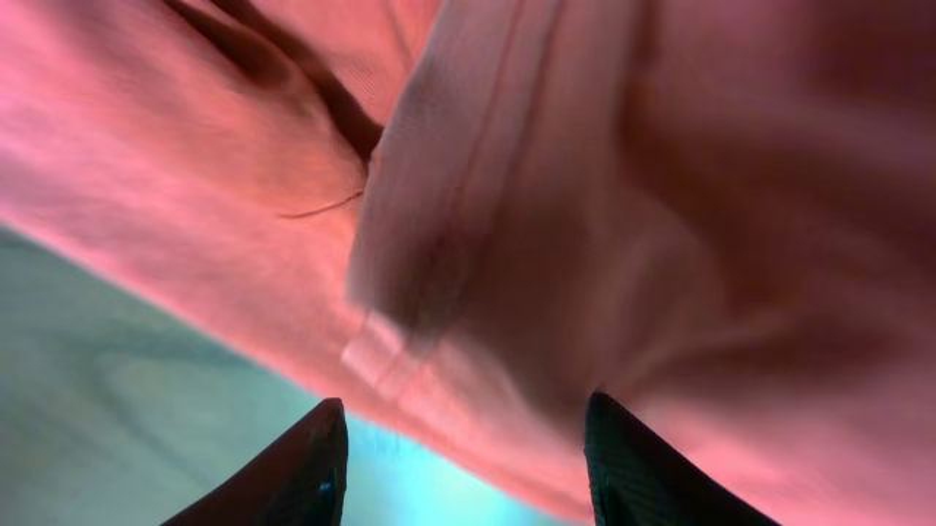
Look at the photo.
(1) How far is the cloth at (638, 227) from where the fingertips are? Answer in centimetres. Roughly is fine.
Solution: 6
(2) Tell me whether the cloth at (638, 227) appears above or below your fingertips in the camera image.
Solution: above
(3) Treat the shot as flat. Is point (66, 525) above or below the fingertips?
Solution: below
